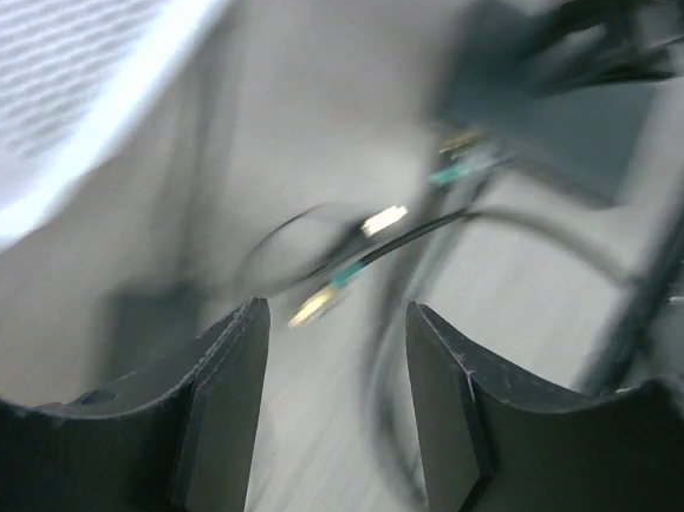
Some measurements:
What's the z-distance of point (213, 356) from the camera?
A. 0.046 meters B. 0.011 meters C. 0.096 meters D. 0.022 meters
C.
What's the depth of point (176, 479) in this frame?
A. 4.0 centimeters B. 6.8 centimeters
B.
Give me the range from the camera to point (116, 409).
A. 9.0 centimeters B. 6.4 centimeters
B.
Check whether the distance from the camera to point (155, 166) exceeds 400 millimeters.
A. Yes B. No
B.
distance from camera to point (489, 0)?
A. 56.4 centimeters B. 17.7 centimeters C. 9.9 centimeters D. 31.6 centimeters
D.
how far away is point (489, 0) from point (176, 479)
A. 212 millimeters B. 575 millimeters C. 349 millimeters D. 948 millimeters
C.
